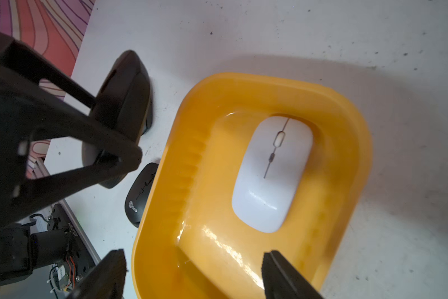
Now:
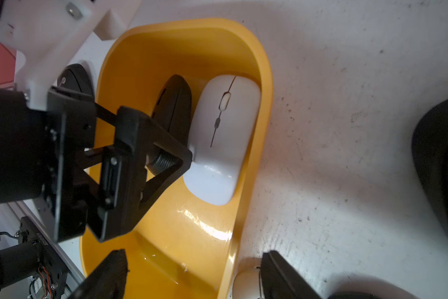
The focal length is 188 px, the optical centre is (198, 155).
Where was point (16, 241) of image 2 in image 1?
[47, 225]
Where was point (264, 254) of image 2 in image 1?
on the gripper
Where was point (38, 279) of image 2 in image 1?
[62, 267]
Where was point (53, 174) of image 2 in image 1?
moved
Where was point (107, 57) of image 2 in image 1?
[194, 91]
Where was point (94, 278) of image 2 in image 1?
on the gripper
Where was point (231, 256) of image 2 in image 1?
out of view
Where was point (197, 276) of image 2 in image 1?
out of view
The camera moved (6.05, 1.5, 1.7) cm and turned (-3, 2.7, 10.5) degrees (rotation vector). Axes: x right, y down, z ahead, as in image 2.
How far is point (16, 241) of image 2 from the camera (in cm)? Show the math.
In image 1: (47, 225)
Lens distortion: small, but non-square pixels can throw off triangulation
Depth by eye: about 41.6 cm
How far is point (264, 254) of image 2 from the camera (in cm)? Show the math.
In image 1: it moves with the camera, so can't triangulate
Depth by eye: about 9.1 cm
